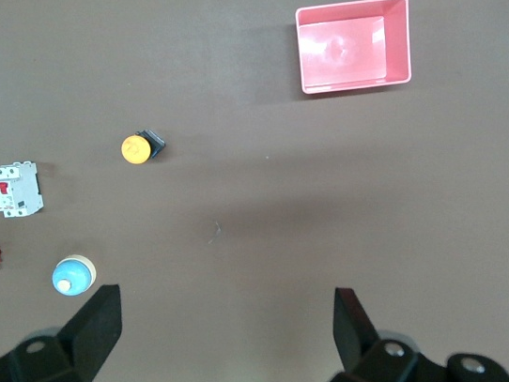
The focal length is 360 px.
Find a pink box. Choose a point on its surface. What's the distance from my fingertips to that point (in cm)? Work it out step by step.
Where the fingertips would meet: pixel (231, 297), depth ≈ 16.4 cm
Pink box: pixel (353, 43), depth ≈ 53.4 cm
Forward = object depth − fingertip depth = 53.4 − 16.4 = 37.0 cm
Right of the fingertips ≈ 15.6 cm
Down from the fingertips ≈ -23.8 cm
Total distance = √(forward² + right² + down²) = √(37.0² + 15.6² + (-23.8)²) = 46.7 cm
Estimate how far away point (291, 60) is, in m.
0.540
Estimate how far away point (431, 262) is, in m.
0.598
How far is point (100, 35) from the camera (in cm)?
53.6
